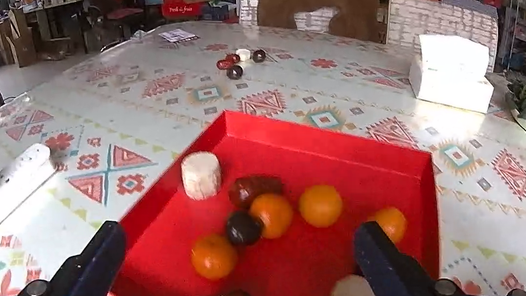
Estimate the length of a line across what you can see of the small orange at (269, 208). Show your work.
Physical size ≈ 3.4 cm
Edges: (262, 194), (283, 233)
Apparent size = √((283 - 262)² + (233 - 194)²) = 44 px
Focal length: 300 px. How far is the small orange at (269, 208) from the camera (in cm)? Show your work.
Distance = focal length · physical size / apparent size = 300 · 3.4 / 44 = 23.2 cm
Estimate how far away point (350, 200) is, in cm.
25.9
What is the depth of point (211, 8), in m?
2.548
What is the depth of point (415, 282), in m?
0.066
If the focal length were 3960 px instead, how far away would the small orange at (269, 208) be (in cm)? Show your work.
Distance = focal length · physical size / apparent size = 3960 · 3.4 / 44 = 306.0 cm
